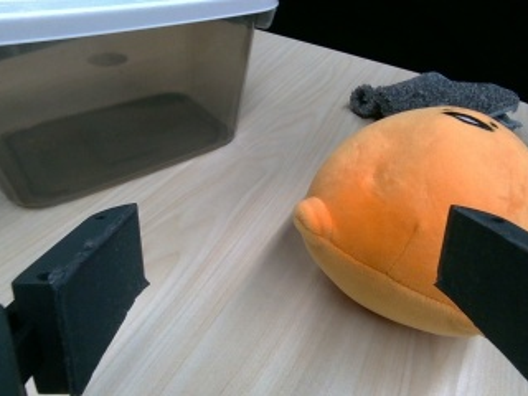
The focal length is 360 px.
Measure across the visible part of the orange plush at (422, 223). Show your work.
True size ~ 12.3 cm
Endpoints: (355, 301), (505, 129)
Apparent size = sqrt((505 - 355)**2 + (301 - 129)**2) = 228 px
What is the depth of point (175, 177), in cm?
29.7
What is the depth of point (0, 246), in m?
0.231
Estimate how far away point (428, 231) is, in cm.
15.9
